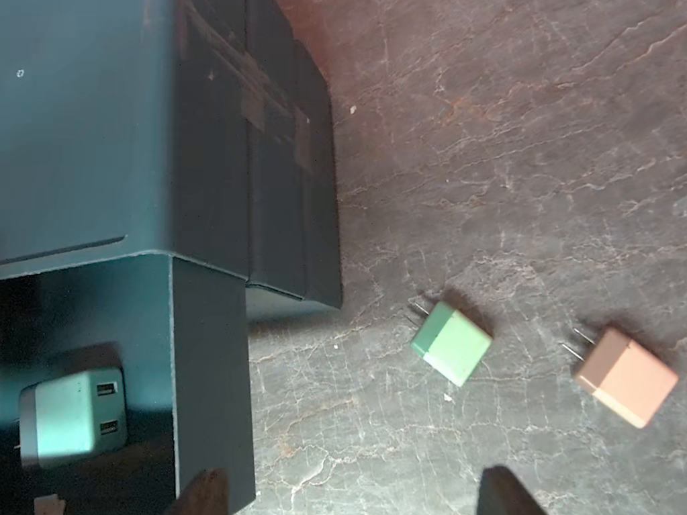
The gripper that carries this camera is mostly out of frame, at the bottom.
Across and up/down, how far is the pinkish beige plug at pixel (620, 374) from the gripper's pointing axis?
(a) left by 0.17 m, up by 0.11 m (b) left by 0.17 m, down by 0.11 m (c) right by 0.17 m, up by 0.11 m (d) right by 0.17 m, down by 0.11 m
d
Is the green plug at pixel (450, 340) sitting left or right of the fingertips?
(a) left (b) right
b
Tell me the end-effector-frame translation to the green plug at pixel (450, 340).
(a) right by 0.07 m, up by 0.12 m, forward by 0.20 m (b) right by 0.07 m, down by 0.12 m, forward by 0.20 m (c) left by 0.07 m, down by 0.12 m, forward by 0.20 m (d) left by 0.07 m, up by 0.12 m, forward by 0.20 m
b
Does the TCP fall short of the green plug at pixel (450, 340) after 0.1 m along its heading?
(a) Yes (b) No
a
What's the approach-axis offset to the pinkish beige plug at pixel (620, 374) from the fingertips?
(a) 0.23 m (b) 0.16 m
b
